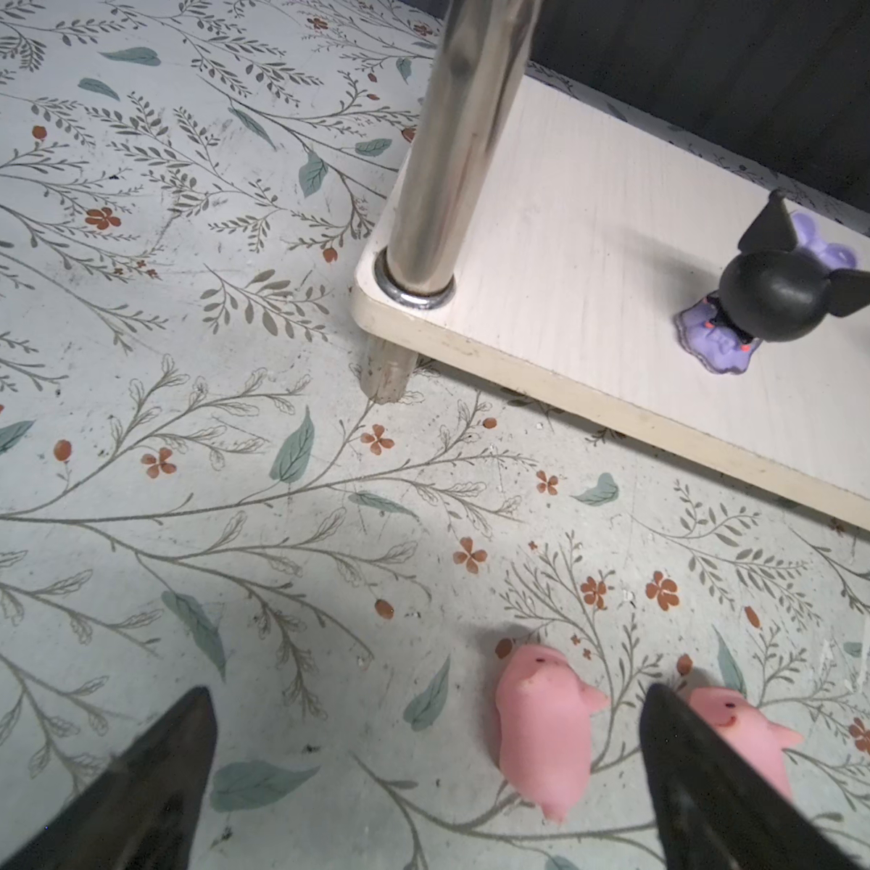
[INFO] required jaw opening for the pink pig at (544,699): 0.030m
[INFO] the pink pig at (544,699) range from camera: 0.162m
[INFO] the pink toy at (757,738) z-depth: 0.176m
